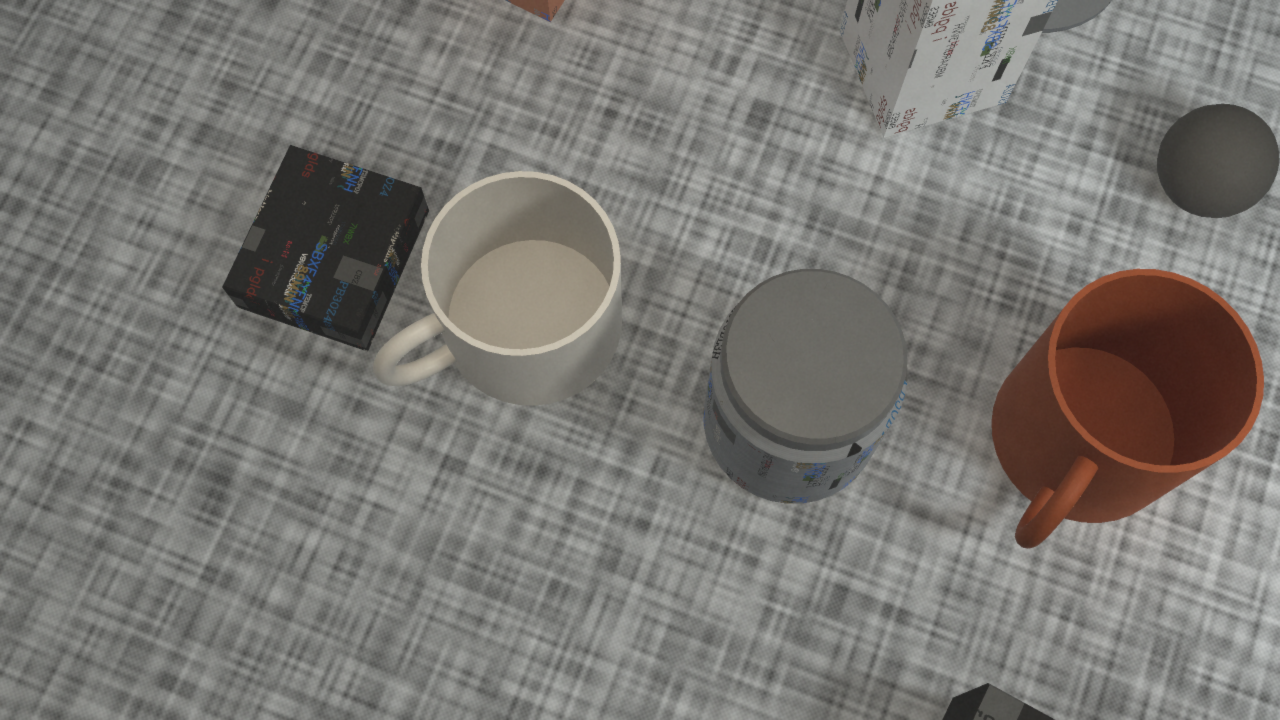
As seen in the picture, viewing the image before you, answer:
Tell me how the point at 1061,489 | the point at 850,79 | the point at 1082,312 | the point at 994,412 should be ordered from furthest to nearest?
the point at 850,79 → the point at 994,412 → the point at 1082,312 → the point at 1061,489

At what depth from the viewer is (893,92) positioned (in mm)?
701

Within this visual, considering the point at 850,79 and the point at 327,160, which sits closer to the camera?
the point at 327,160

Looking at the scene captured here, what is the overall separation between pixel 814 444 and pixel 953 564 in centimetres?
13.1

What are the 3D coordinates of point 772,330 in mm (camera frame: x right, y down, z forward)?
(56, -12, 594)

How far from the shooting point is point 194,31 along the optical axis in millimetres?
758

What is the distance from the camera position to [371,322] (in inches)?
27.14

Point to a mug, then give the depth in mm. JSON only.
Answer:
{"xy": [1131, 393], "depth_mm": 690}

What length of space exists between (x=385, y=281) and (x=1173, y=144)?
394 millimetres

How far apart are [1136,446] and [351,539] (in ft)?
1.25

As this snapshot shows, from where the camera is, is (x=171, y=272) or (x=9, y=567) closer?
(x=9, y=567)

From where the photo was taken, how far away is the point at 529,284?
70.7cm

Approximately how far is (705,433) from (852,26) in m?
0.23

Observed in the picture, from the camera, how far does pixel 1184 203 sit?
0.70 metres

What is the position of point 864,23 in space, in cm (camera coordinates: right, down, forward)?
(11.4, -17.1, 71.4)

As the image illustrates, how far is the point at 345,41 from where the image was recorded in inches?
29.77

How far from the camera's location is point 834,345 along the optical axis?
59.2cm

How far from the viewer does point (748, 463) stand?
629mm
